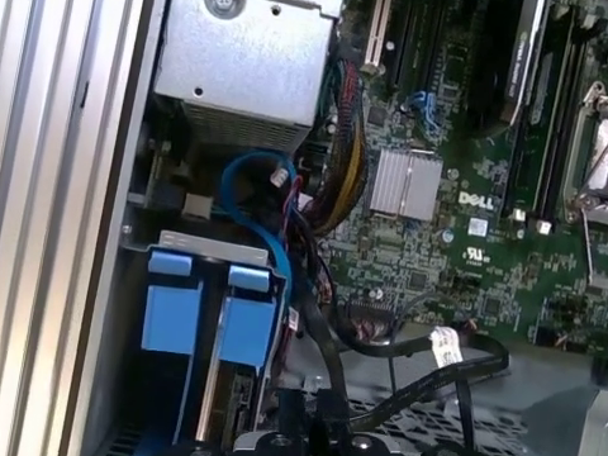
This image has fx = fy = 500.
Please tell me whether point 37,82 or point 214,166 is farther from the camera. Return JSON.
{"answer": "point 37,82"}
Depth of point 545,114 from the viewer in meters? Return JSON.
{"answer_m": 0.339}
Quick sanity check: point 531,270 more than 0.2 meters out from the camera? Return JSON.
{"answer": true}
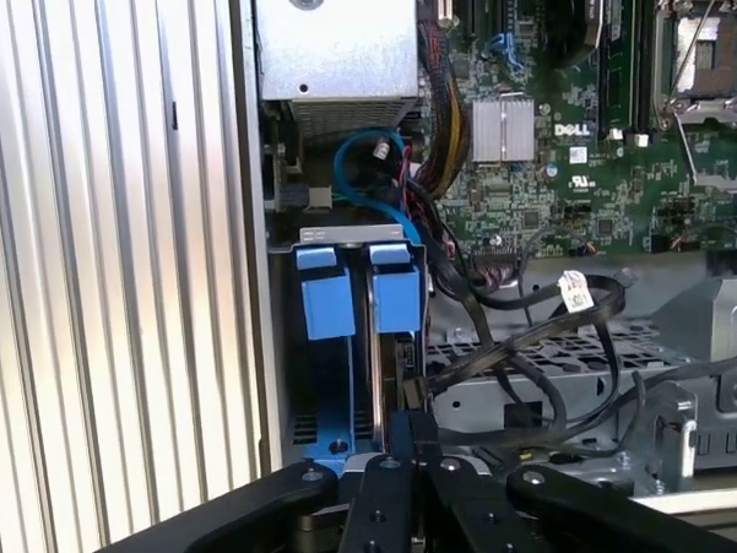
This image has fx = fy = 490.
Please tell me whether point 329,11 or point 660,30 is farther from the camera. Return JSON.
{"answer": "point 660,30"}
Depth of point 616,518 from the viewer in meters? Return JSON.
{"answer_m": 0.089}
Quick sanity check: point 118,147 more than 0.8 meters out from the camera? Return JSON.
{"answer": false}
